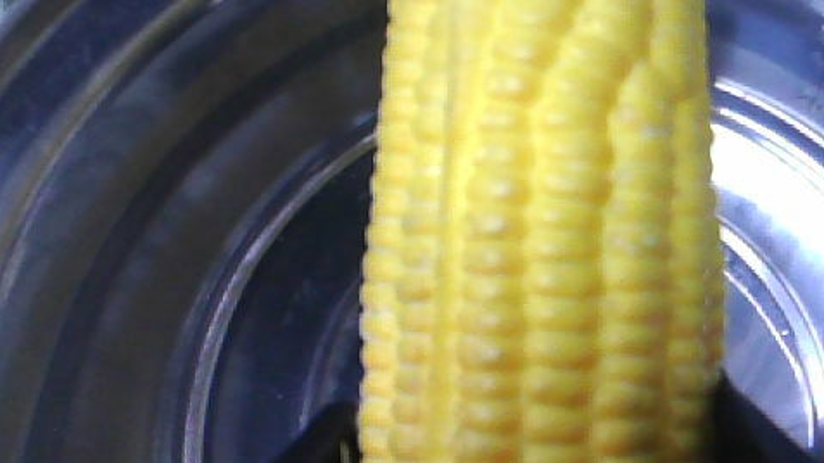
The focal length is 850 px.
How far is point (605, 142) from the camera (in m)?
0.095
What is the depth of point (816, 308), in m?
0.206
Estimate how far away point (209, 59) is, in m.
0.182
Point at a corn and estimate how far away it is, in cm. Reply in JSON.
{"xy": [545, 292], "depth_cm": 9.1}
